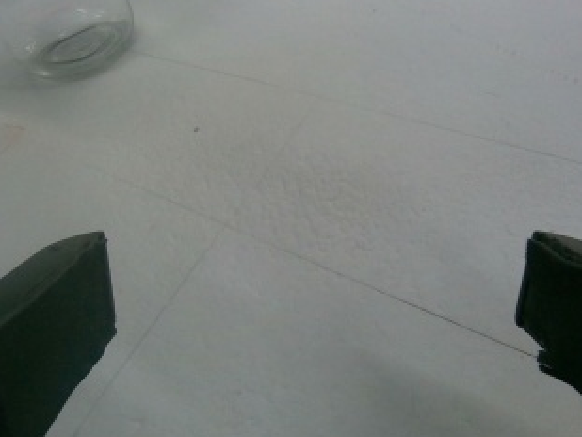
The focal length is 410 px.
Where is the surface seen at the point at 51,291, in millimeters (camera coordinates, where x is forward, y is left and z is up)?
(66, 40, -12)

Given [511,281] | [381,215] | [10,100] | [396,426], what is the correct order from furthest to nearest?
[10,100] → [381,215] → [511,281] → [396,426]

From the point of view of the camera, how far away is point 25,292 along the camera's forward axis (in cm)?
6.3

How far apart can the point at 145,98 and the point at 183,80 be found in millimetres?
26

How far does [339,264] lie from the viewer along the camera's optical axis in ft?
0.549

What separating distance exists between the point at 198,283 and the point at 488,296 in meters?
0.113

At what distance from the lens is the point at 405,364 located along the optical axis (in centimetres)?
14.3

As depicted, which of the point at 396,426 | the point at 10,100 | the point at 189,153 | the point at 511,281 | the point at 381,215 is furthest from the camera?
the point at 10,100

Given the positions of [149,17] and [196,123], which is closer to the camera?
[196,123]

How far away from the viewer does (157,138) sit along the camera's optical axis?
221 mm

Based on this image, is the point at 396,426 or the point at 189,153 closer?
the point at 396,426

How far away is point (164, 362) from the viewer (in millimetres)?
151

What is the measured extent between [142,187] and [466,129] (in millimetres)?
162

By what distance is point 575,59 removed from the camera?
22.3 cm

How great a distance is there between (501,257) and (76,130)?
0.747 feet

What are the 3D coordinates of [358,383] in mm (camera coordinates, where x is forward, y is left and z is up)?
(141, -23, -57)

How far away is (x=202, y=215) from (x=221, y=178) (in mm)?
23

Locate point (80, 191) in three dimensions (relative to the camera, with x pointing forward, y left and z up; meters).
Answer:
(0.204, 0.108, 0.014)

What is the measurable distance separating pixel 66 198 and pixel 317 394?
0.154 metres

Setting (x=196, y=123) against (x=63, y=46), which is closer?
(x=196, y=123)

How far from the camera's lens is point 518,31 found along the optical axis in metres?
0.242

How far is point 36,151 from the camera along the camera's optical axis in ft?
0.736

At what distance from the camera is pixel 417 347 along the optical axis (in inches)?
5.75
